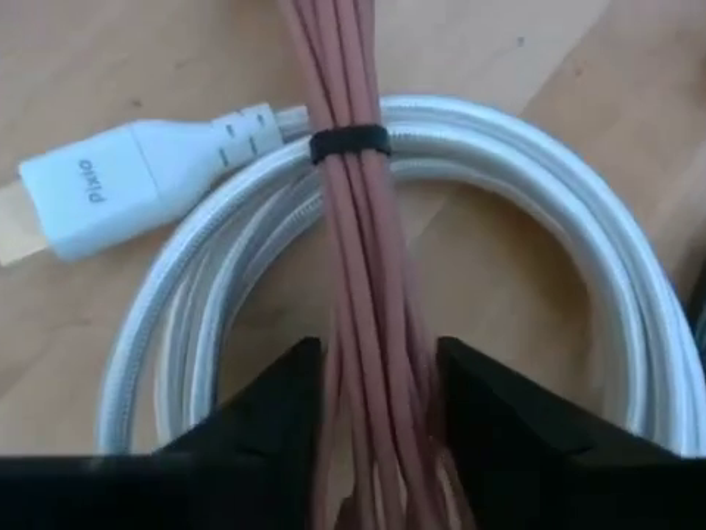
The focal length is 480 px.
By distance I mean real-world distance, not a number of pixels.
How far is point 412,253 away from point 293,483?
61 mm

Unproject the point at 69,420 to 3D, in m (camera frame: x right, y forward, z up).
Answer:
(-0.059, 0.096, -0.033)

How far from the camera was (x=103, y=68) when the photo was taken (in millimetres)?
97

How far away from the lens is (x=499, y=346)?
12.1cm

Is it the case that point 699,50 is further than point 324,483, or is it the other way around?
point 699,50

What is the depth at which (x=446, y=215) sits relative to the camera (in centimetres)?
11.7

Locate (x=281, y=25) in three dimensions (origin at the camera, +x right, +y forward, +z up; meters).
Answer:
(-0.016, 0.106, 0.054)

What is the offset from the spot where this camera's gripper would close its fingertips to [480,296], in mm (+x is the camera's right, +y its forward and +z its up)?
(26, 10, 12)

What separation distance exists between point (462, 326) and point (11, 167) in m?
0.106

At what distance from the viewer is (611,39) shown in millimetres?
129

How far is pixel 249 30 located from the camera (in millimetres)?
105

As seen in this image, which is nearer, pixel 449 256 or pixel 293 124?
pixel 293 124

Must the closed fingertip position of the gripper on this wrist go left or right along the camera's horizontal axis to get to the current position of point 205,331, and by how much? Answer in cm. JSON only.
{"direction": "left", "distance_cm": 3.2}

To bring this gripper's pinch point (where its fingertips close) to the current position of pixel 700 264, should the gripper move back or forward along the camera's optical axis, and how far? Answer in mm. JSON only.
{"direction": "forward", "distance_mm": 27}

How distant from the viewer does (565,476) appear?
57 millimetres

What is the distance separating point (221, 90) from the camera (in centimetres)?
10.3

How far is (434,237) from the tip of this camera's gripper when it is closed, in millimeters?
31

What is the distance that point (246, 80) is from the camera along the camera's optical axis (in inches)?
4.12

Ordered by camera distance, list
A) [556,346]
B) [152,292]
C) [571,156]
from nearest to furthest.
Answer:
1. [152,292]
2. [571,156]
3. [556,346]

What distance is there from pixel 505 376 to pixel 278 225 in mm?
50

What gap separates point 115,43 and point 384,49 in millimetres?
59

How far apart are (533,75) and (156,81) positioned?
0.091 metres

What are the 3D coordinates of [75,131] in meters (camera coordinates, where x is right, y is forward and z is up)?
(-0.058, 0.096, 0.028)

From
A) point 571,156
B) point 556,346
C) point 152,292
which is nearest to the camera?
point 152,292

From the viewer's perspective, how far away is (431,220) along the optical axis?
11.6cm

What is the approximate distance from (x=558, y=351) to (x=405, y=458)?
6.2cm

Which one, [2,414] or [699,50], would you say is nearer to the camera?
[2,414]
